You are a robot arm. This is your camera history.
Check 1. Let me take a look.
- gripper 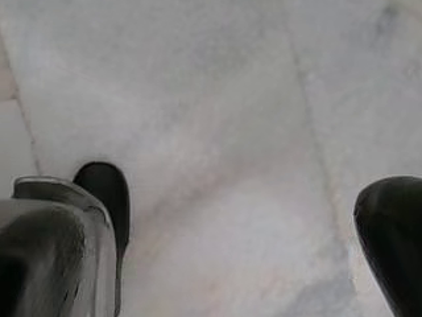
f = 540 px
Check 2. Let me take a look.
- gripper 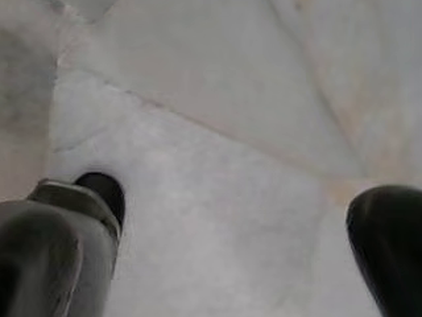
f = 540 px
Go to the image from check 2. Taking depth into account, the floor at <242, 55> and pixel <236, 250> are 9 inches apart.
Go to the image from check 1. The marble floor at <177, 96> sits 25 inches from the camera.
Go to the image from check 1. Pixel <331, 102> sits 26 inches from the camera.
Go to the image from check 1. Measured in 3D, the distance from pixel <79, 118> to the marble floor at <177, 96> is 5 inches.
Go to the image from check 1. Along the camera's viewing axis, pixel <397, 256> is 4 inches out.
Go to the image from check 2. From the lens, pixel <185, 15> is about 24 inches away.
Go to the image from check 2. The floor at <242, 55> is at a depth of 25 inches.
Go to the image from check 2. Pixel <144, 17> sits 24 inches from the camera.
